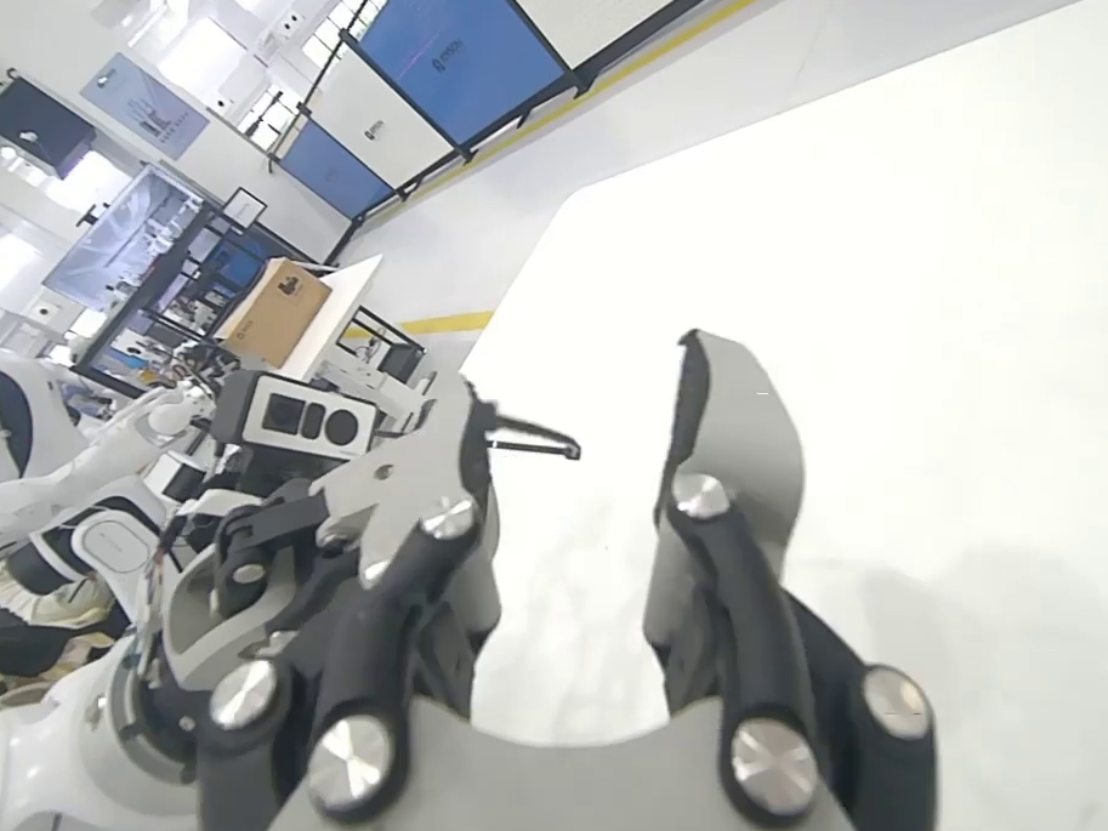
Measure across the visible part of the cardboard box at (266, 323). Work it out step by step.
Real span ≈ 31.0 cm
Edges: (243, 357), (305, 269)
Span in pixels = √((305 − 243)² + (357 − 269)²) = 108 px
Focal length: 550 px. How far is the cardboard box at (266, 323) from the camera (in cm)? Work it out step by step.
Depth = focal length × real span / span in pixels = 550 × 31.0 / 108 = 157.9 cm
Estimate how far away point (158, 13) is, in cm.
426.1
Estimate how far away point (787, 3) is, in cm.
201.4
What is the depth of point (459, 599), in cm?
8.8
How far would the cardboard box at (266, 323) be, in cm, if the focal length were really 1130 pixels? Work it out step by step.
Depth = focal length × real span / span in pixels = 1130 × 31.0 / 108 = 324.4 cm
